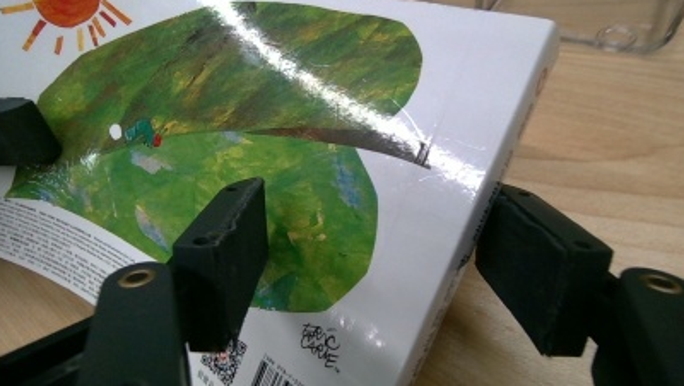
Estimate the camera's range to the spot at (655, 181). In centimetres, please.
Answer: 12.7
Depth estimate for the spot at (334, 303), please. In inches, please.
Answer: 3.4
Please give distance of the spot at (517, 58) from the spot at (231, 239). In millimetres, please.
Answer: 75
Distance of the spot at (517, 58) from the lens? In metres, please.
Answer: 0.086
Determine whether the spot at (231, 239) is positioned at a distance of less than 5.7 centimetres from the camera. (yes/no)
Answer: no
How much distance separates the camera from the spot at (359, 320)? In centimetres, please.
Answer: 8.5
